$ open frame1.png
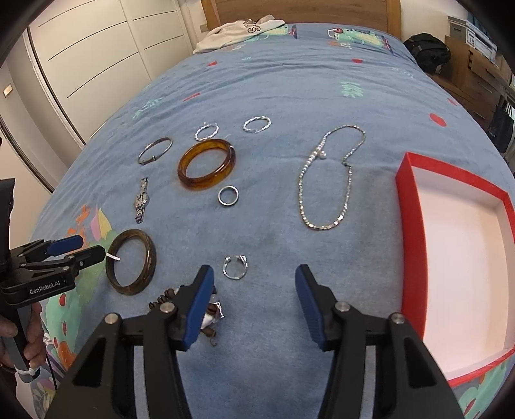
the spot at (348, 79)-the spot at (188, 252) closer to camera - the spot at (188, 252)
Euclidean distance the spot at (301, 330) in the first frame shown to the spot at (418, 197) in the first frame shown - 5.4 inches
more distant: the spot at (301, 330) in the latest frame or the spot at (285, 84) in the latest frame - the spot at (285, 84) in the latest frame
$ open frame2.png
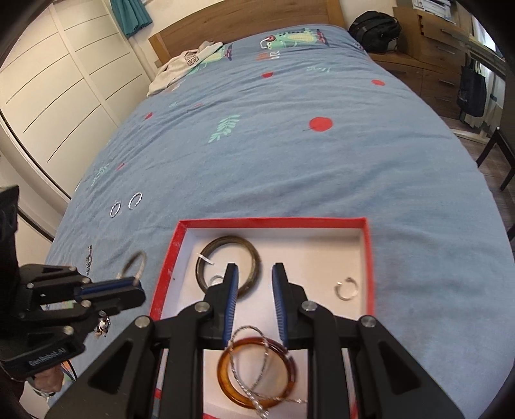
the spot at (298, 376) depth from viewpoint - 5.1 inches
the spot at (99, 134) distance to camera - 40.8 inches
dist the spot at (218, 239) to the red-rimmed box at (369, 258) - 6.4 inches
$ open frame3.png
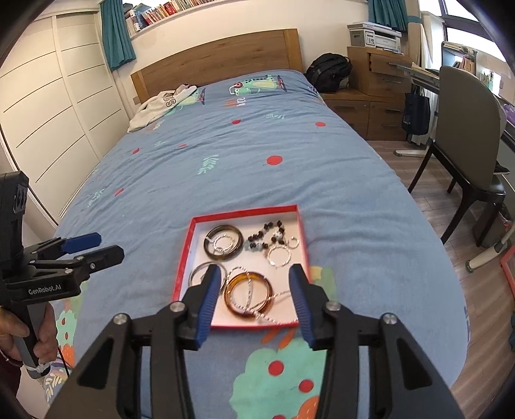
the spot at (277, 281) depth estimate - 11.5 inches
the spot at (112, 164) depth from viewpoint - 32.3 inches
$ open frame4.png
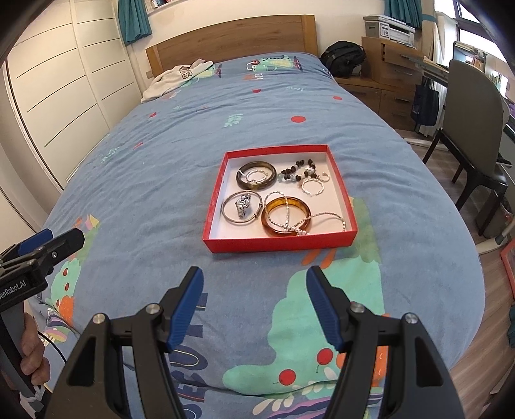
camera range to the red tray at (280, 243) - 9.7 inches
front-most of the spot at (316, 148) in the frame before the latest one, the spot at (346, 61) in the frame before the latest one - the spot at (316, 148) in the frame before the latest one
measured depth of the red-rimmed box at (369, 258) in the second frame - 5.4 inches
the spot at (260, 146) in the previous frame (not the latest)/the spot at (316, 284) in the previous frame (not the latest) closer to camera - the spot at (316, 284) in the previous frame (not the latest)
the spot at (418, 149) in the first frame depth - 7.5 inches
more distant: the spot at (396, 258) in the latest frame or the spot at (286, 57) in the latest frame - the spot at (286, 57) in the latest frame
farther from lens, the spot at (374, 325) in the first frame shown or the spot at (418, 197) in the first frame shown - the spot at (418, 197) in the first frame shown
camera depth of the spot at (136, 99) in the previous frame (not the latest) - 59.4 inches
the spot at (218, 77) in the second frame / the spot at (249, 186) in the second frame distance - 28.2 inches
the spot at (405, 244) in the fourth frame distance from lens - 9.0 inches
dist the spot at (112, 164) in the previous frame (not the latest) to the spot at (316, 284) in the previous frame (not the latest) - 42.3 inches
